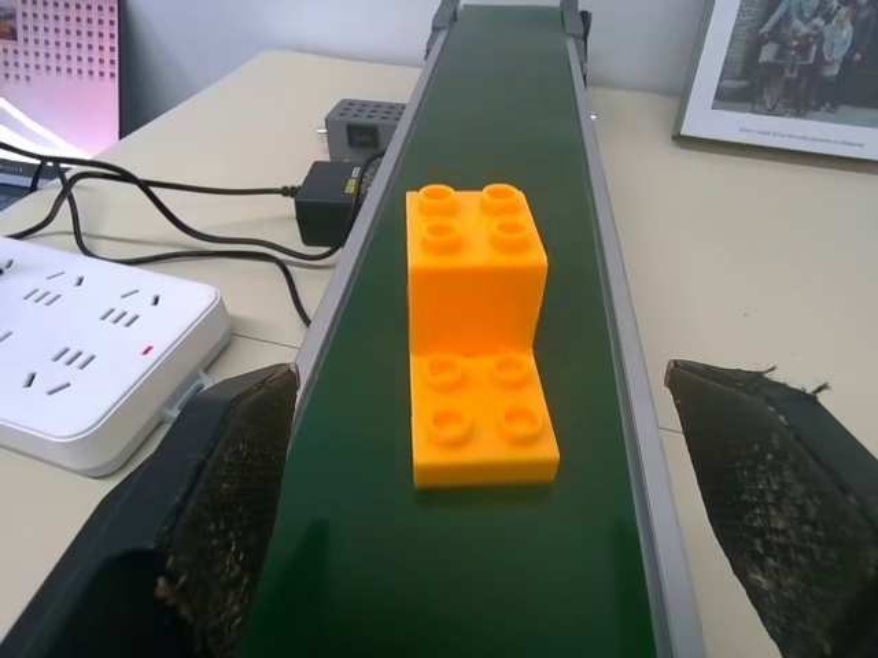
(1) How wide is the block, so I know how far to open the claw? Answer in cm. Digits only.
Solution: 3.0
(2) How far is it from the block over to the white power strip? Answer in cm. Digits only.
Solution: 17.8
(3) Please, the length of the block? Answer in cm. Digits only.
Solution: 7.3
